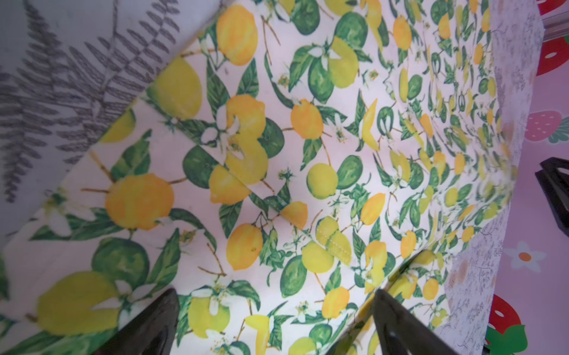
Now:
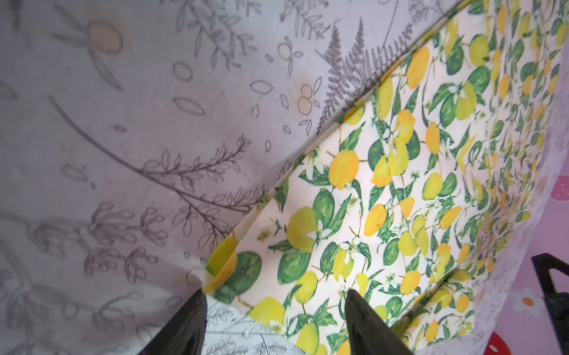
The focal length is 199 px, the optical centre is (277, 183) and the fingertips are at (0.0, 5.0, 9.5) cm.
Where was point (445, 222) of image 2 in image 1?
[369, 215]
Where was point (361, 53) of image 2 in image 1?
[60, 56]
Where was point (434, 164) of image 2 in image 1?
[315, 153]
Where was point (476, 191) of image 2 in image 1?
[400, 168]
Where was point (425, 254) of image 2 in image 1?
[348, 263]
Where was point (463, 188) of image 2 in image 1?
[376, 170]
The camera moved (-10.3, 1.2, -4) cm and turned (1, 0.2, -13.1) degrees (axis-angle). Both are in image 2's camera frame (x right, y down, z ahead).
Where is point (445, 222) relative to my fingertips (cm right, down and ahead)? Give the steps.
Match in image 1: (369, 215)
Lens distortion: small
Corrected for the turn = (369, 215) rotated by (-1, -0.2, 13.1) degrees = (358, 239)
Shift in x = 358 - 445 = -87 px
Pixels from centre = 358 - 277 = 81 px
Depth = (focal length · move right - pixels from centre · move ahead) / shift = (199 · (-10.3) - 81 · (-4)) / (-87) = (-2049.7 - (-324)) / (-87) = -1725.7 / (-87) = 19.8 cm
Right of the camera ≈ 16.7 cm
Down from the camera ≈ 3.7 cm
Offset = (right, down, depth) - fingertips = (16.7, 3.7, 19.8) - (0.0, 5.0, 9.5) = (16.7, -1.3, 10.3) cm
Would closing now pinch that exact spot? no
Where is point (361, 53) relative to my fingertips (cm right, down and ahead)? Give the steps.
Match in image 1: (60, 56)
Lens distortion: small
Corrected for the turn = (60, 56) rotated by (-1, -0.2, 13.1) degrees = (95, 15)
Shift in x = 95 - 361 = -266 px
Pixels from centre = 95 - 277 = -182 px
Depth = (focal length · move right - pixels from centre · move ahead) / shift = (199 · (-10.3) - (-182) · (-4)) / (-266) = (-2049.7 - 728) / (-266) = -2777.7 / (-266) = 10.4 cm
Right of the camera ≈ 4.4 cm
Down from the camera ≈ -6.3 cm
Offset = (right, down, depth) - fingertips = (4.4, -6.3, 10.4) - (0.0, 5.0, 9.5) = (4.4, -11.3, 0.9) cm
Would closing now pinch that exact spot? no
